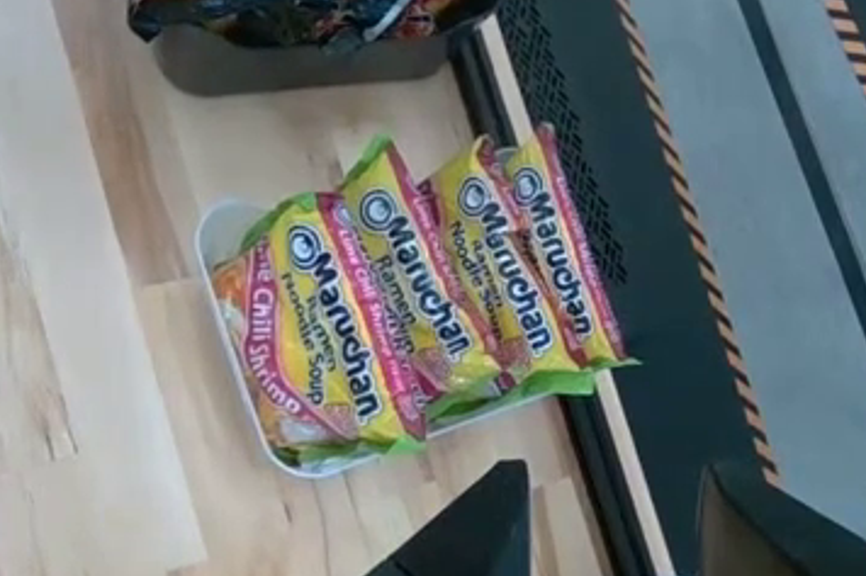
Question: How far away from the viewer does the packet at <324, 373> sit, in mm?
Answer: I'd say 363 millimeters.

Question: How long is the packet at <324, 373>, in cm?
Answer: About 12.0 centimeters.

